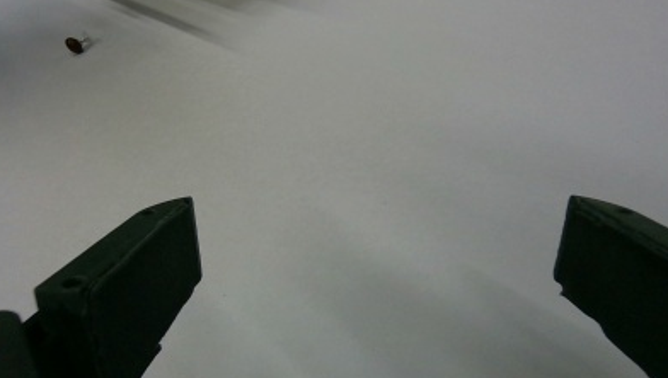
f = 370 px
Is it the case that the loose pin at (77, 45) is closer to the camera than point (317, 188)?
No
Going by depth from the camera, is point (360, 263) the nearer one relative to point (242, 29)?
Yes
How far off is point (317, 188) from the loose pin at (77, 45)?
Approximately 0.250 meters
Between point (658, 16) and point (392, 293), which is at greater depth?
Point (658, 16)
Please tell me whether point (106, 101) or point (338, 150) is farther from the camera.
Point (106, 101)
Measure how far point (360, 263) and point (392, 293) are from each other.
Approximately 0.016 meters
